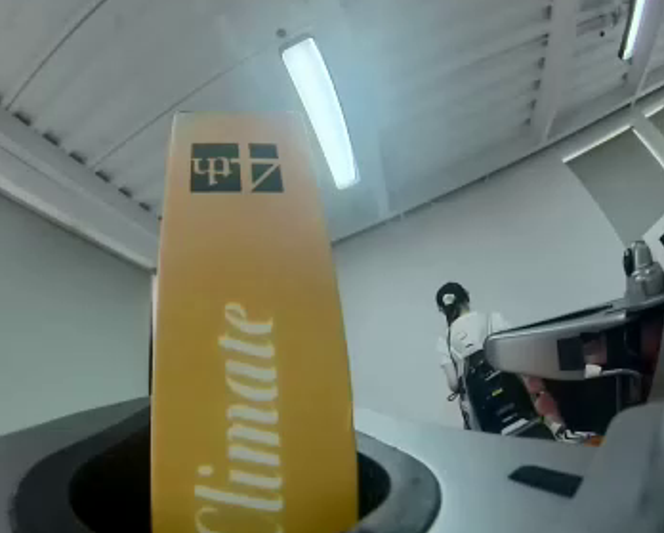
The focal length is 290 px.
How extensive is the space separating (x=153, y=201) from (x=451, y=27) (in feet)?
8.46

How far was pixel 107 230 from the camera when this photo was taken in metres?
1.72

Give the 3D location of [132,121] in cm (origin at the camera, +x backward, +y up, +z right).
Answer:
(-138.0, 94.1, -118.8)

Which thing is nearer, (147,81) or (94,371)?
(147,81)

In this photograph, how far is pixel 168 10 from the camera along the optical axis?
0.97m

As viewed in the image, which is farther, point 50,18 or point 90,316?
point 90,316

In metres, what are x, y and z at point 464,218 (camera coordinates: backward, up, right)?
(-3.008, 0.460, 1.354)

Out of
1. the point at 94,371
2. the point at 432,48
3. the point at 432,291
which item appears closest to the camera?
the point at 94,371

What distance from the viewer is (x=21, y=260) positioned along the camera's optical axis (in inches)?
41.40

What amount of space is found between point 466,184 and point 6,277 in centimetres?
401.0

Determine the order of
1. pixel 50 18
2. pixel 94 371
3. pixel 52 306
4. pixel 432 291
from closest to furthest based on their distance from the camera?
pixel 50 18
pixel 52 306
pixel 94 371
pixel 432 291

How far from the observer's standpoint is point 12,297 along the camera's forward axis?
37.35 inches

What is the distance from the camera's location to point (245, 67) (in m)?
1.43

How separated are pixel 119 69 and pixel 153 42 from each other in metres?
0.26

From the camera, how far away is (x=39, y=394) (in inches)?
38.26

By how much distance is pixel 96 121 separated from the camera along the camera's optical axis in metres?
1.25

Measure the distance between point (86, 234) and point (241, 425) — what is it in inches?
92.46

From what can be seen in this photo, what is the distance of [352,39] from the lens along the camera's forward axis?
1527 millimetres

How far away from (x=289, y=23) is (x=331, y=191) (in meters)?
1.57

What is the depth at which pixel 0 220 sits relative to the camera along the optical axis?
93.7 centimetres

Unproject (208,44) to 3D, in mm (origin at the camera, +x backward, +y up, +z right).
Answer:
(-1224, 1223, -575)

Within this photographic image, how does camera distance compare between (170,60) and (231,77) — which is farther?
(231,77)

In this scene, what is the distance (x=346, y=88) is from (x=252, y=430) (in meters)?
2.15
